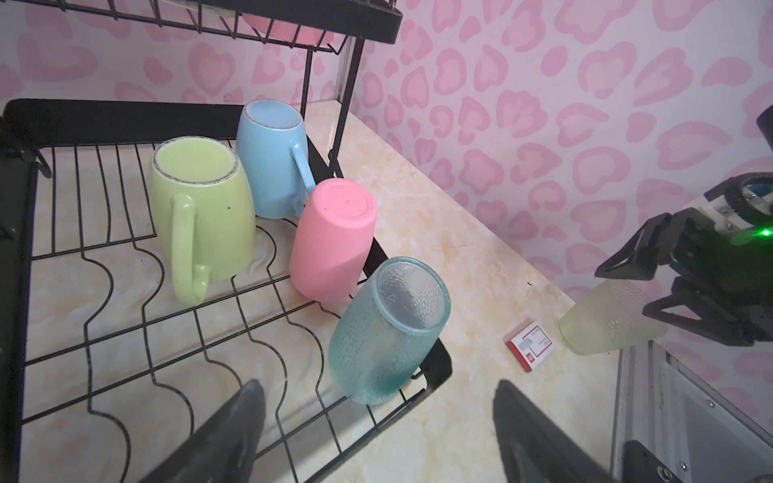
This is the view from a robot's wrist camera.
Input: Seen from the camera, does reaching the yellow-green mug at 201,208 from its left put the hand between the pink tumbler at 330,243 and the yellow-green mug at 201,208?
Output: no
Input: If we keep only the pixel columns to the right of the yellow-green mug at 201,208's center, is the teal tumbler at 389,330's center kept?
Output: yes
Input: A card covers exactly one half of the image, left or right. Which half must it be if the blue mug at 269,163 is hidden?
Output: left
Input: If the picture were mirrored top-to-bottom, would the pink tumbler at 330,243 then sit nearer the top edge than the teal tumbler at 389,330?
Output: no
